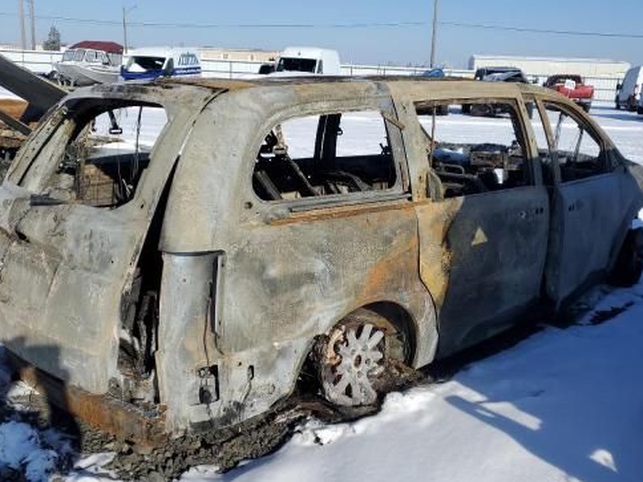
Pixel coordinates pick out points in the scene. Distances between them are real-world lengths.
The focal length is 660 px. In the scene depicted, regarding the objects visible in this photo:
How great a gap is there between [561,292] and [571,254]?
291mm

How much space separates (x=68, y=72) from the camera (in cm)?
2292

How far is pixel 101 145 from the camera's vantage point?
6.66 m

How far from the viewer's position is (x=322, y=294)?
314 cm

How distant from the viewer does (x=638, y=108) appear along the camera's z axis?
1159 inches

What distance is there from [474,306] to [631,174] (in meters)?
2.51

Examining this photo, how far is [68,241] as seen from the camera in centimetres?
297

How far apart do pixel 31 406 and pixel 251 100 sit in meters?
2.01

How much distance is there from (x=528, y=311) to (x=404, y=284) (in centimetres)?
134

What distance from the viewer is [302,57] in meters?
26.0

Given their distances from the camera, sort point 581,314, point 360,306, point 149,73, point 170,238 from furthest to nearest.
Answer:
point 149,73
point 581,314
point 360,306
point 170,238

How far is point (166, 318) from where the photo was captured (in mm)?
2755

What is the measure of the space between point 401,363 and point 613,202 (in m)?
2.47

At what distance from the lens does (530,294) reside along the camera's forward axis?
14.3 feet

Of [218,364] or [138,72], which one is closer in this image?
[218,364]

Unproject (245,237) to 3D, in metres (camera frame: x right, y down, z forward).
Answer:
(-0.33, -0.02, 2.85)

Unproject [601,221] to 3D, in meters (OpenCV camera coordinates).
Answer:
(2.12, -0.15, 4.98)

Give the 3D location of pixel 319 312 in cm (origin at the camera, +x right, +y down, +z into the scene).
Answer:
(-1, 34, 316)

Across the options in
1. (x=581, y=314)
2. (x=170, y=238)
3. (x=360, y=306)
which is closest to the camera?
(x=170, y=238)

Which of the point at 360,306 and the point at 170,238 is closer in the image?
the point at 170,238

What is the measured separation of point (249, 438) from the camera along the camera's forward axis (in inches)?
132

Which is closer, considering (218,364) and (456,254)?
(218,364)

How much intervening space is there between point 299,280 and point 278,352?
34cm
